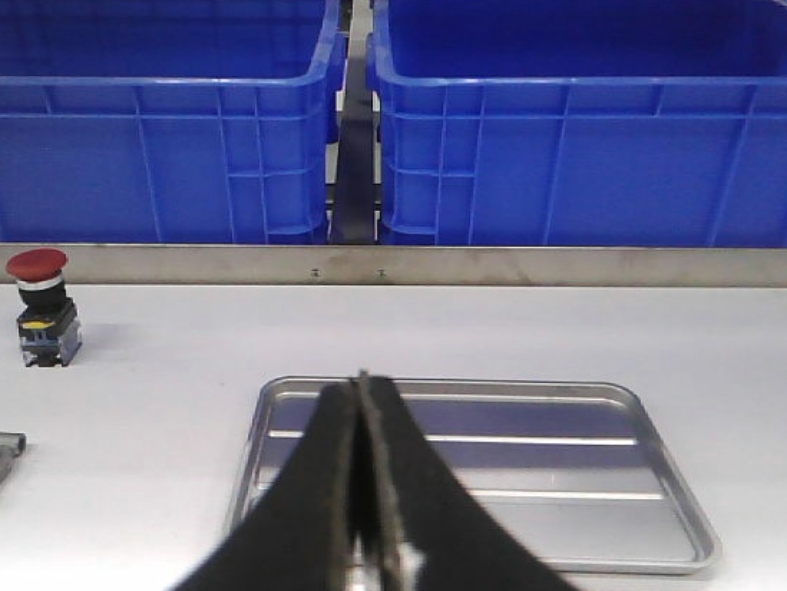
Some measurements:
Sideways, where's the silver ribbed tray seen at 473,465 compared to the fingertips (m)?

0.07 m right.

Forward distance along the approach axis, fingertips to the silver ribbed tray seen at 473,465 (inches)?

9 in.

